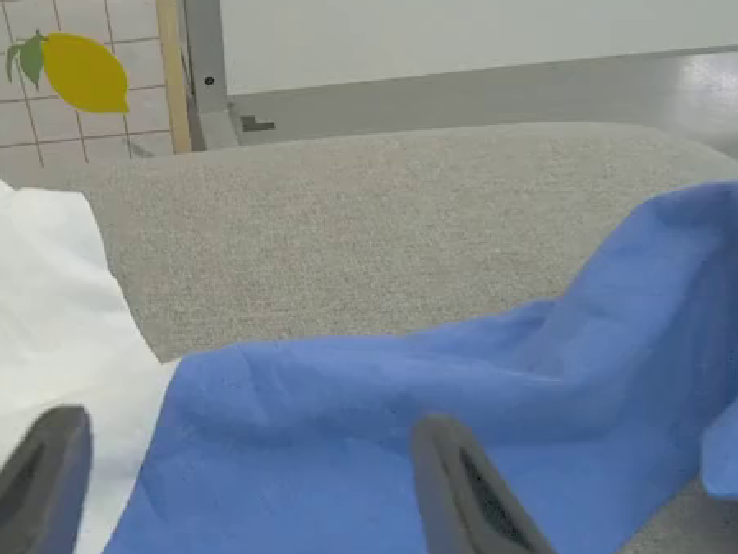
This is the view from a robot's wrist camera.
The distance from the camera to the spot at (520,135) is 41.7 cm.
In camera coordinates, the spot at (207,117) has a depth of 99.1 cm.
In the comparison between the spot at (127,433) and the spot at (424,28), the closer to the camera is the spot at (127,433).
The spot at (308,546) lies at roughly 20.1 cm from the camera.
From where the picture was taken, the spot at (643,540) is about 22.0 cm away.
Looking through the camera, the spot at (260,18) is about 98.4 cm away.
